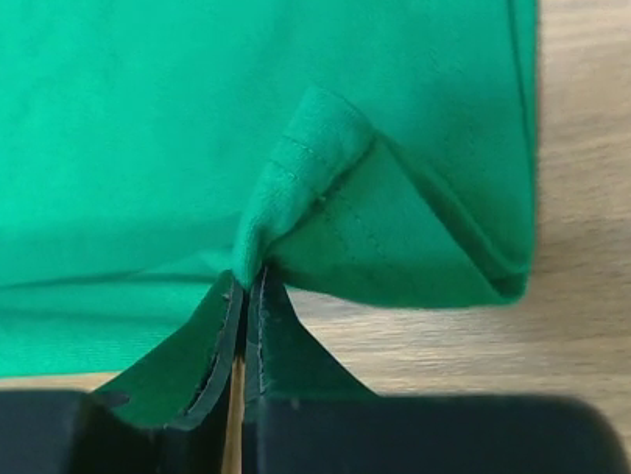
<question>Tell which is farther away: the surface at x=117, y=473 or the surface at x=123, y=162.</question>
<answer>surface at x=123, y=162</answer>
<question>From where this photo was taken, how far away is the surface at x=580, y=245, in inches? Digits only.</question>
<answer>6</answer>
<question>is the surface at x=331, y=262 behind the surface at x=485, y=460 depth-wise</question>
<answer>yes</answer>
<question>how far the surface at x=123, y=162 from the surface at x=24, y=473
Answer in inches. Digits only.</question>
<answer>8</answer>
